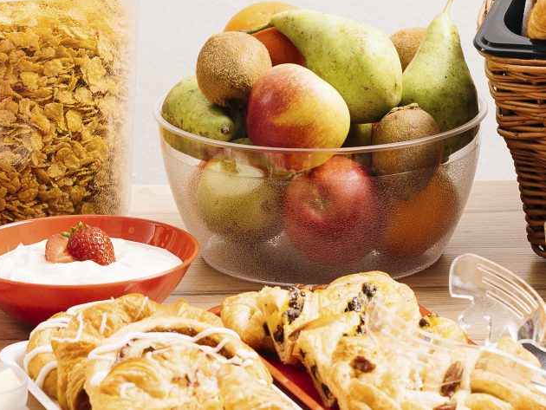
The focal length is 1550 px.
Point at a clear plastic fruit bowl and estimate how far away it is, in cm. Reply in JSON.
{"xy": [321, 204], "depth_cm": 106.9}
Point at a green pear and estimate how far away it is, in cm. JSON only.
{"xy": [442, 77], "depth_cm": 111.7}
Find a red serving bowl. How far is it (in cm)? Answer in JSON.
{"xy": [74, 295], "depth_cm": 102.2}
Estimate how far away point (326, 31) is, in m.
1.107
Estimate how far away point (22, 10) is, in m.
1.107
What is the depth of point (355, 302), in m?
0.986
